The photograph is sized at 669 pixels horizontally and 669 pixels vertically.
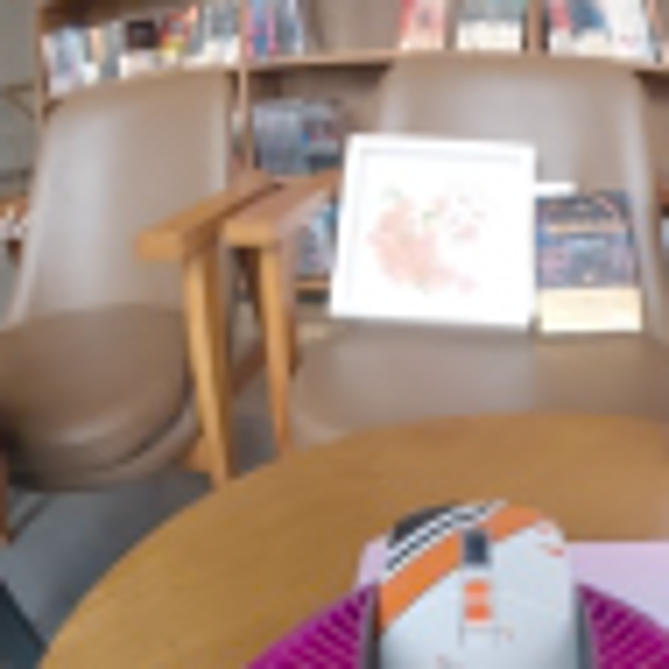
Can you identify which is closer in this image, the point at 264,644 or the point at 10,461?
the point at 264,644

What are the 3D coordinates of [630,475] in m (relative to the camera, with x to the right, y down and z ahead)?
(0.206, 0.101, 0.393)

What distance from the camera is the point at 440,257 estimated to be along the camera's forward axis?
0.879 metres

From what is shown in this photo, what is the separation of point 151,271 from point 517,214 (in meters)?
0.626

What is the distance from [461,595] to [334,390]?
596 millimetres

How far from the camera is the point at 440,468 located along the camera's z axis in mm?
431

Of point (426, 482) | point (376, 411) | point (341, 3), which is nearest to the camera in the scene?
point (426, 482)

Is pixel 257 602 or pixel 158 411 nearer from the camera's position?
pixel 257 602

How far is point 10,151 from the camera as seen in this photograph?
181.63 inches

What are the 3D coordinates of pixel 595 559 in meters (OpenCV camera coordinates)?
(0.150, 0.136, 0.326)

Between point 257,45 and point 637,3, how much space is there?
45.02 inches

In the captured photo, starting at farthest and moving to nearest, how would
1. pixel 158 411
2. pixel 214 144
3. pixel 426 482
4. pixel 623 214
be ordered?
pixel 214 144 > pixel 623 214 > pixel 158 411 > pixel 426 482

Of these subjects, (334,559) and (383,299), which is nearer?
(334,559)

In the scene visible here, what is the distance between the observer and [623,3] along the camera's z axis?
1450 millimetres

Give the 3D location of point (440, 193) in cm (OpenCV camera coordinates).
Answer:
(15.1, -21.0, 89.2)

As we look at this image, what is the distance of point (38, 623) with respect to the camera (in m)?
0.926

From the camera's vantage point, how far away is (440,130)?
3.098 ft

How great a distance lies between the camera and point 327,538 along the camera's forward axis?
0.379 meters

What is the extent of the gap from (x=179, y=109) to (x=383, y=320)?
0.548m

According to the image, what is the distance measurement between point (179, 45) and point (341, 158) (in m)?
0.713

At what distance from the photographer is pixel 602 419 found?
0.458 m

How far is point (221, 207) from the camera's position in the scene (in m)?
0.785

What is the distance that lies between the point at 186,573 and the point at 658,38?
71.18 inches
